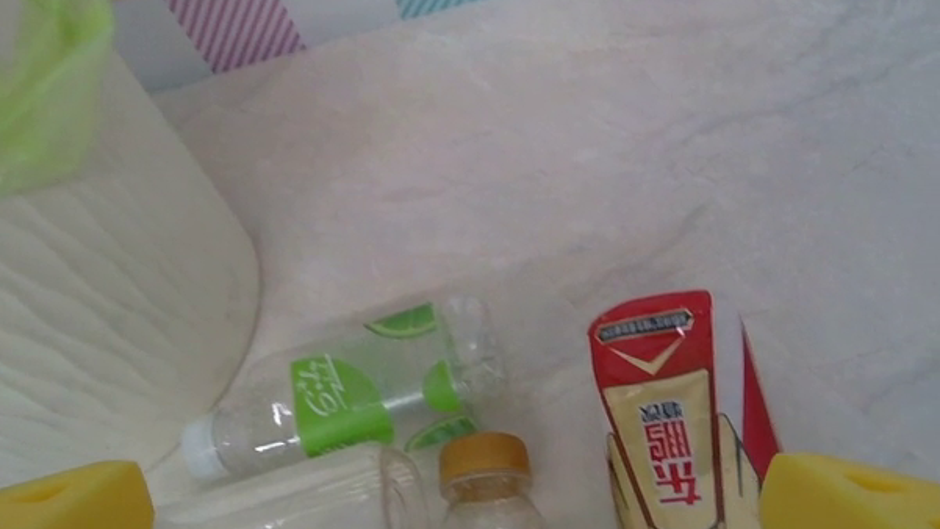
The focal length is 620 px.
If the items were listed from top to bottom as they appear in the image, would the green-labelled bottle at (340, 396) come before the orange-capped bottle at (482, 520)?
yes

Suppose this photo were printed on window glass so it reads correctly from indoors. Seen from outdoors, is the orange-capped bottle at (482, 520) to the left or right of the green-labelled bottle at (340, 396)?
left

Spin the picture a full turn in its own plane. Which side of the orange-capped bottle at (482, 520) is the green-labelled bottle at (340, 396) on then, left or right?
left

